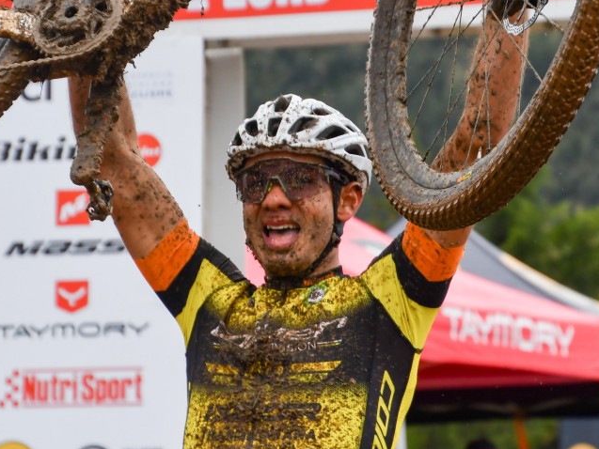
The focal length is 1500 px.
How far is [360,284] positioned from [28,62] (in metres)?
0.99

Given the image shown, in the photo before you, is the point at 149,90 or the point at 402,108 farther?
the point at 149,90

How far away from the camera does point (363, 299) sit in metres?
3.71

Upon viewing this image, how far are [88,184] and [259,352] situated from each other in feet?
1.99

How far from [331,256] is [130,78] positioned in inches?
120

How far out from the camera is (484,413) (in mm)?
13296

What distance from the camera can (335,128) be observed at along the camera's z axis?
386 centimetres

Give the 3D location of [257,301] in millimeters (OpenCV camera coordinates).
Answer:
(-106, 195, 3786)

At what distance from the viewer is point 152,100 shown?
666cm

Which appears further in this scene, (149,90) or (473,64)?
(149,90)

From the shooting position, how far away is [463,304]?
8.50 metres

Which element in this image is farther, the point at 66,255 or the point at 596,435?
the point at 596,435

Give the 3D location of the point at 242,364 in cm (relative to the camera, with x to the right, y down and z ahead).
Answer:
(-14, 34, 366)

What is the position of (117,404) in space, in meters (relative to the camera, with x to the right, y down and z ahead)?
(-0.79, 0.78, 6.53)

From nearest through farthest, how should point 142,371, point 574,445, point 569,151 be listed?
point 142,371
point 574,445
point 569,151

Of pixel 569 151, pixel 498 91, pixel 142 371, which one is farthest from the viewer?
pixel 569 151

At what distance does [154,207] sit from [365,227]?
6287mm

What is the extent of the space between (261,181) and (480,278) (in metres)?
6.78

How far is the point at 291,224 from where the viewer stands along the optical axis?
3.77 meters

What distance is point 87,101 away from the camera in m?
3.85

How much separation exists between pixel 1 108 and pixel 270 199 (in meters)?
0.72

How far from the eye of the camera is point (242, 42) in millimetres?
6789

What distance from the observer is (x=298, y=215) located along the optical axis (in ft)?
12.3
